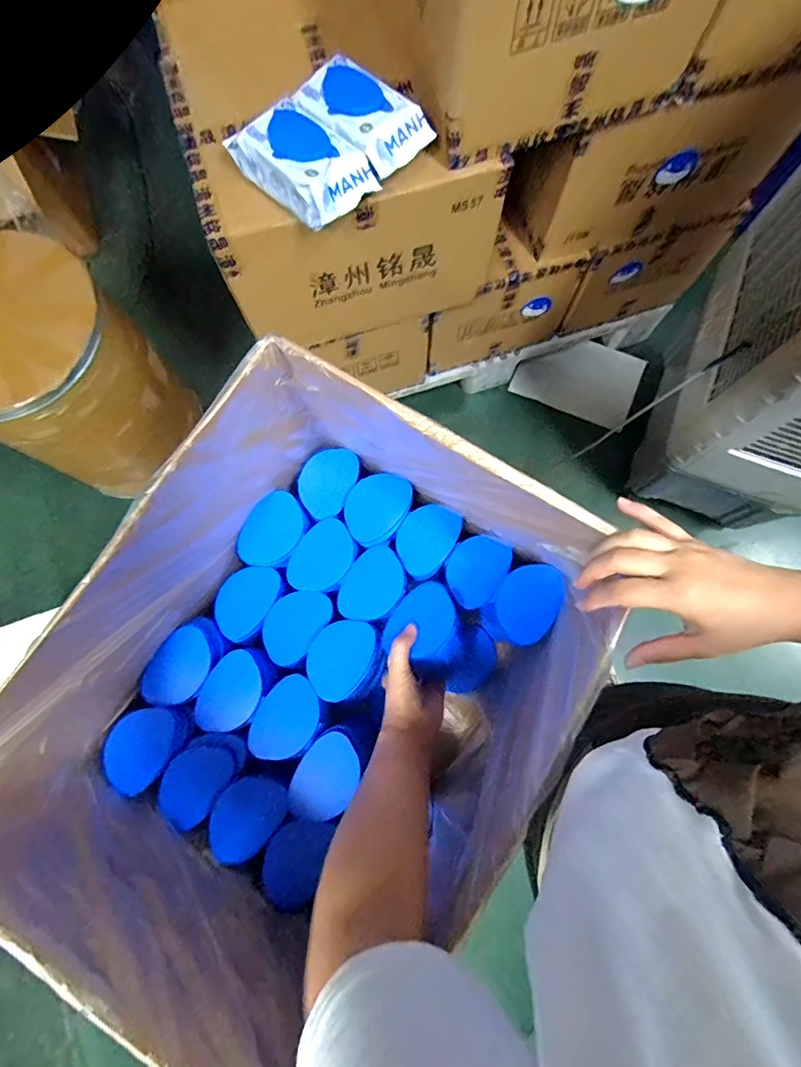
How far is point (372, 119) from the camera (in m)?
0.66
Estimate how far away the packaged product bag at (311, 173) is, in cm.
66.6
